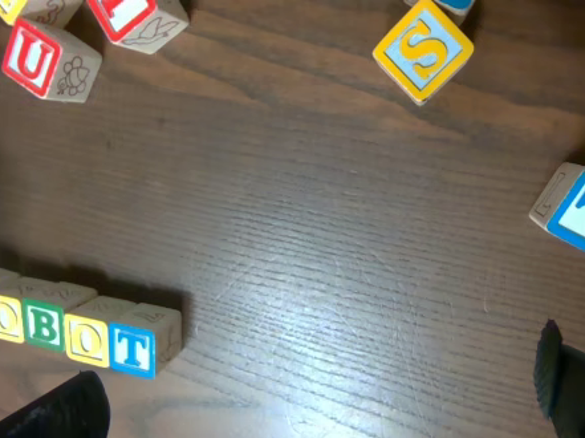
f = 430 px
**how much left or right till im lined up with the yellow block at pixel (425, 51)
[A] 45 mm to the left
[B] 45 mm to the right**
[B] 45 mm to the right

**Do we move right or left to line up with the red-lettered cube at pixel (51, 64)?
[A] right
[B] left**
[B] left

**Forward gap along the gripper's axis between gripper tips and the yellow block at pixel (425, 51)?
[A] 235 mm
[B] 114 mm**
[B] 114 mm

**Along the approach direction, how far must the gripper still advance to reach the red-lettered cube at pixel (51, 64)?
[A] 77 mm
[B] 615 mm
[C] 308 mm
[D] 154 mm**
[D] 154 mm

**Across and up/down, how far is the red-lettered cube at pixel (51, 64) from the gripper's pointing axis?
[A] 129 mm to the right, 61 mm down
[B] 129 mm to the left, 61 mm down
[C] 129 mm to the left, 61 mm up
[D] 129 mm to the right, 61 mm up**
[C] 129 mm to the left, 61 mm up

